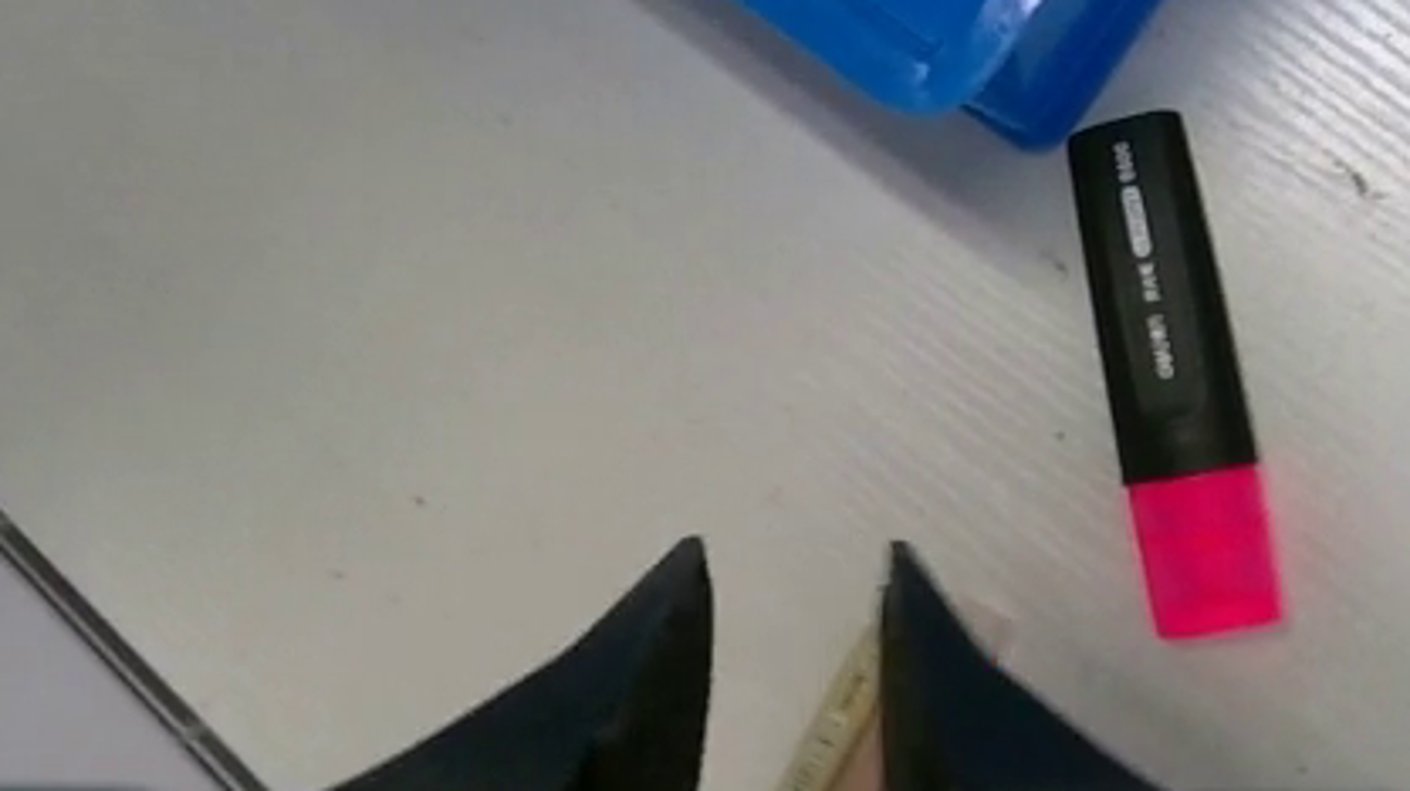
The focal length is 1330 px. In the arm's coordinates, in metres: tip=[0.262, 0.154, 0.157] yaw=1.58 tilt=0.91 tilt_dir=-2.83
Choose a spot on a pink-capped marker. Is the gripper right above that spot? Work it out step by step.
Pink-capped marker: pixel (1178, 420)
Spot straight below the gripper: (1063, 477)
Offset right in the image ~ 0.026 m
Offset up in the image ~ 0.013 m
Image right, in the arm's axes = (cos(yaw), sin(yaw)) = (cos(1.58), sin(1.58)) = (-0.009, 1.000)
Image up, in the arm's axes = (-sin(yaw), cos(yaw)) = (-1.000, -0.009)
Move = offset right * image right + offset up * image up = 0.026 * (-0.009, 1.000) + 0.013 * (-1.000, -0.009) = (-0.013, 0.026) m
Goal = tip + move = (0.262, 0.154) + (-0.013, 0.026) = (0.249, 0.180) m
Distance to move = sqrt((-0.013)**2 + 0.026**2) = 0.029 m
Lined up (within 0.02 m)? 0.029 >= 0.02, so no
